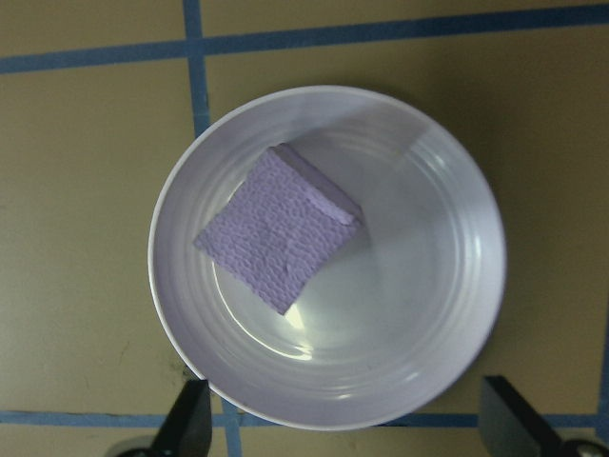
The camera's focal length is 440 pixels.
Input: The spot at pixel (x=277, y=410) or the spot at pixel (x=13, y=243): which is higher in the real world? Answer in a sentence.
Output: It's the spot at pixel (x=277, y=410).
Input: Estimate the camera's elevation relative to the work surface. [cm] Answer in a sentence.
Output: It's 26.0 cm up.
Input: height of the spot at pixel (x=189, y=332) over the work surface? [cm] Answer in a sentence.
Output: It's 2.0 cm up.
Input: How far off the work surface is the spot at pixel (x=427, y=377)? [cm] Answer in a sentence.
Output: It's 1.7 cm up.
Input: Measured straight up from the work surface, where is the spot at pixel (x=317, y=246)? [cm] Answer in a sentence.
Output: Its height is 2.5 cm.
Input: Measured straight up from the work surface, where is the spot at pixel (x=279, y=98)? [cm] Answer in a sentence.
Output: It's 2.8 cm up.
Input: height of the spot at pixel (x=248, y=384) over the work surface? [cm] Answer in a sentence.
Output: It's 1.6 cm up.
